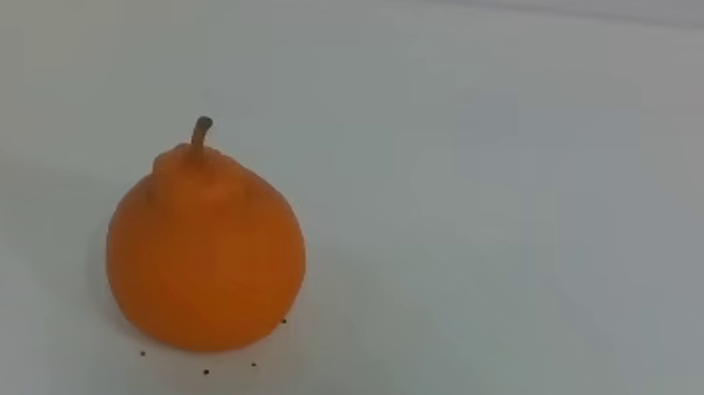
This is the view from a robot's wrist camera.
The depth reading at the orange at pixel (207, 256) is 46.0 cm.
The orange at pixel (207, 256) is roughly 8.3 cm across.
